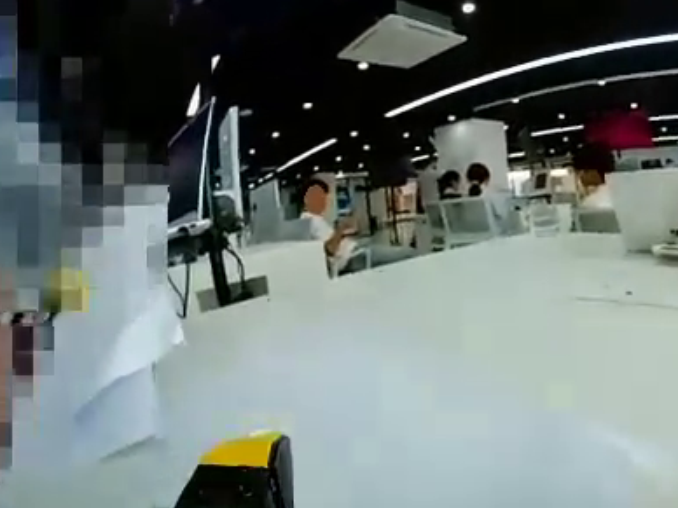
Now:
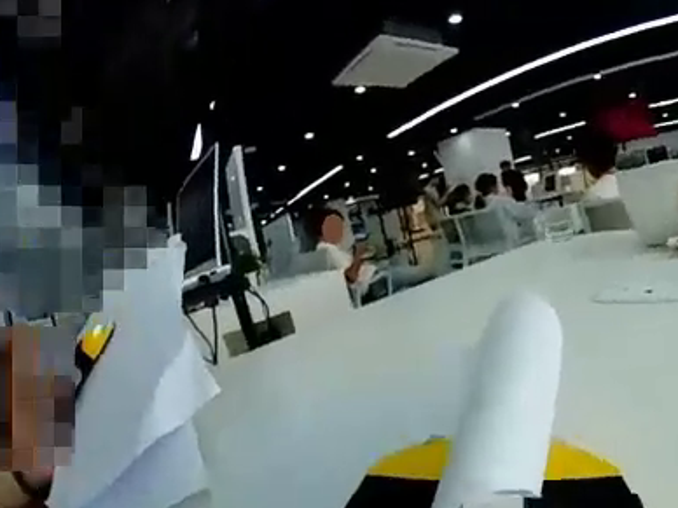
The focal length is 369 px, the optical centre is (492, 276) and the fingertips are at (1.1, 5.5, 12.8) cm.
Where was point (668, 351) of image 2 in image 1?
[645, 353]
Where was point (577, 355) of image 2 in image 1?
[551, 347]
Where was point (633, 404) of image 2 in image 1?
[606, 399]
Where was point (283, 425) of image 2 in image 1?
[245, 382]
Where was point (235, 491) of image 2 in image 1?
[188, 440]
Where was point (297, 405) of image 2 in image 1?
[261, 366]
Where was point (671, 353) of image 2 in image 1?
[648, 355]
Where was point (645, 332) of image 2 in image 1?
[623, 332]
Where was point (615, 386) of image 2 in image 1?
[589, 381]
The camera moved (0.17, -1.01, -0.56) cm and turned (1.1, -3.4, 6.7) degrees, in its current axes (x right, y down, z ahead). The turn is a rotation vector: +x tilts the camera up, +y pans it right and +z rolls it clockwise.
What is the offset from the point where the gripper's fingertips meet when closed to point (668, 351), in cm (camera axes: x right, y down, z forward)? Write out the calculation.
In image 1: (645, 353)
Lens distortion: too large to triangulate
Depth by eye ≈ 23.7 cm
Right of the camera ≈ 12.5 cm
Down from the camera ≈ 5.4 cm
From the fingertips = (right, down, depth) − fingertips = (12.5, 5.4, 23.7) − (1.1, 5.5, 12.8) = (11.4, -0.1, 10.9) cm
Between the fingers? no
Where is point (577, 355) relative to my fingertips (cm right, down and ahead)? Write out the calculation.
In image 1: (551, 347)
Lens distortion: too large to triangulate
Depth by eye ≈ 27.2 cm
Right of the camera ≈ 6.5 cm
Down from the camera ≈ 6.0 cm
From the fingertips = (right, down, depth) − fingertips = (6.5, 6.0, 27.2) − (1.1, 5.5, 12.8) = (5.4, 0.5, 14.4) cm
Between the fingers? no
